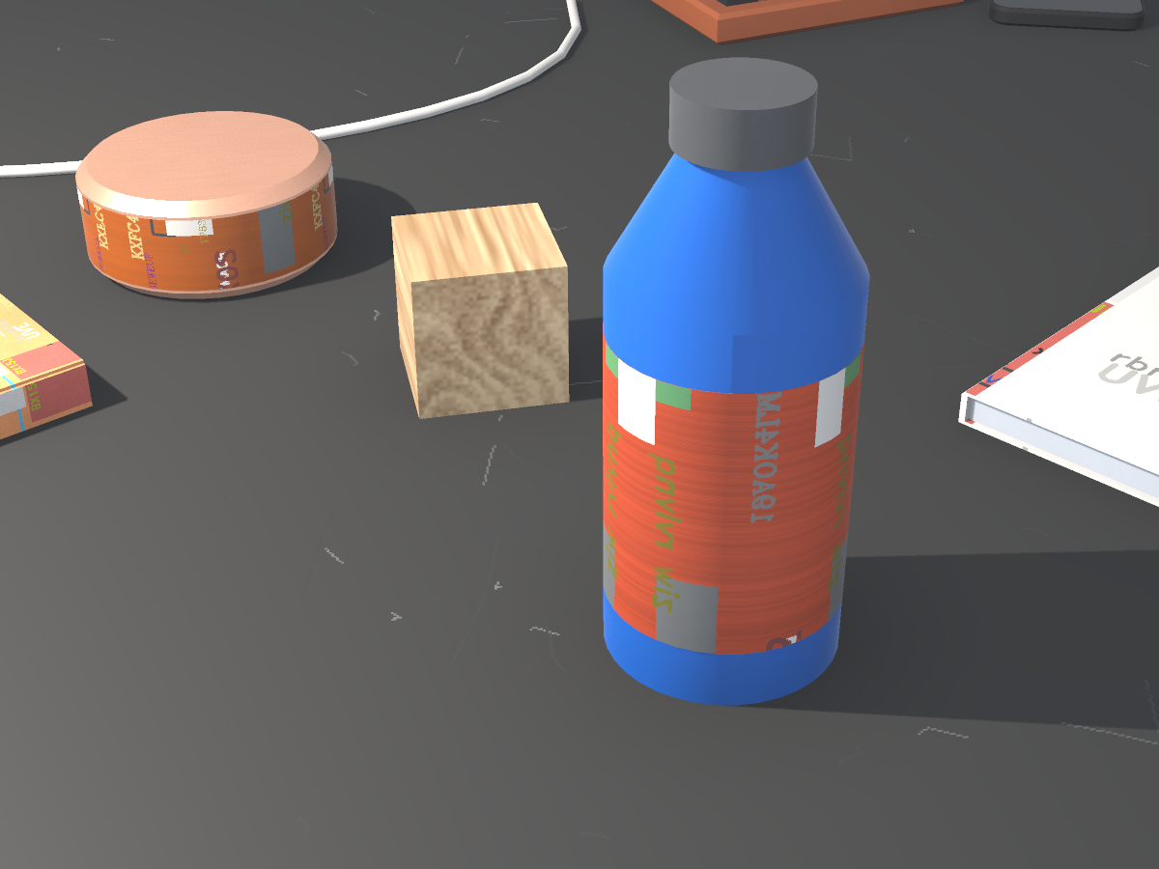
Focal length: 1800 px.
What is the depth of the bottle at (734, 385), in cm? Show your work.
Physical size ~ 14.6 cm
Edges: (729, 704), (740, 58)
Size in the image = sqrt((740 - 729)**2 + (704 - 58)**2) = 646 px
Depth = focal length * physical size / size in the image = 1800 * 14.6 / 646 = 40.7 cm
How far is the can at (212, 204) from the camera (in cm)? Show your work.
Physical size ~ 8.3 cm
Edges: (81, 215), (334, 194)
Size in the image = sqrt((334 - 81)**2 + (215 - 194)**2) = 254 px
Depth = focal length * physical size / size in the image = 1800 * 8.3 / 254 = 58.8 cm
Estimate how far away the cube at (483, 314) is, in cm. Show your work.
Physical size ~ 6.1 cm
Edges: (474, 209), (493, 409)
Size in the image = sqrt((493 - 474)**2 + (409 - 209)**2) = 201 px
Depth = focal length * physical size / size in the image = 1800 * 6.1 / 201 = 54.6 cm
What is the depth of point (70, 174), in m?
0.680
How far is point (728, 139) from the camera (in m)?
0.358
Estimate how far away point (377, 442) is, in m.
0.515
